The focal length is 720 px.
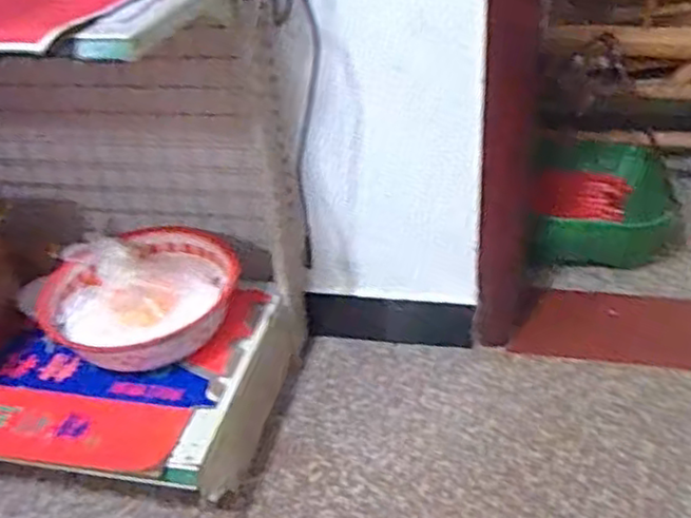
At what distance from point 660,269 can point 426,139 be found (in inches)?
27.08

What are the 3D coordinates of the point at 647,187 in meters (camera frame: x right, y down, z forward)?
(0.724, -0.172, 1.735)

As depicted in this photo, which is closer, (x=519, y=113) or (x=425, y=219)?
(x=519, y=113)

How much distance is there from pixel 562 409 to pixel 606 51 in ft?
2.63

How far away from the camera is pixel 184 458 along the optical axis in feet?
3.53

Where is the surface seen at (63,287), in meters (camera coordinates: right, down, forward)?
(-0.529, 0.054, 1.356)

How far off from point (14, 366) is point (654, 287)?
4.250 feet

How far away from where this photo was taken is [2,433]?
1.24 m

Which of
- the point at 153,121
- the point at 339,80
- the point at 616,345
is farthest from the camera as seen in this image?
the point at 616,345

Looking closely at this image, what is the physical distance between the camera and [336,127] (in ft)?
4.11

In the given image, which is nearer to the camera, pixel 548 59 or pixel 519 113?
pixel 519 113

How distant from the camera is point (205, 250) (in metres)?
1.42

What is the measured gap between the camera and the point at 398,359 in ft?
4.77

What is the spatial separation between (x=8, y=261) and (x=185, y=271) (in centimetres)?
35.3

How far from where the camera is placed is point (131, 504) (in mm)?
1266

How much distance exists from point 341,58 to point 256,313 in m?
0.47

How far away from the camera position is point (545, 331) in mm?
1560

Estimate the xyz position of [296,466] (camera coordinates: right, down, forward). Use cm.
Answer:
(-8.6, 36.7, 127.3)

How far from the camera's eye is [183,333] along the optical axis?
3.999ft

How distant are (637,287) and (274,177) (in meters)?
0.83

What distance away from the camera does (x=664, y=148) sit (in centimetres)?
169.1

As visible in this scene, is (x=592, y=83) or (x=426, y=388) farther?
(x=592, y=83)

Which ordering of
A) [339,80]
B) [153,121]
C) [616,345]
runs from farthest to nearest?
1. [616,345]
2. [153,121]
3. [339,80]
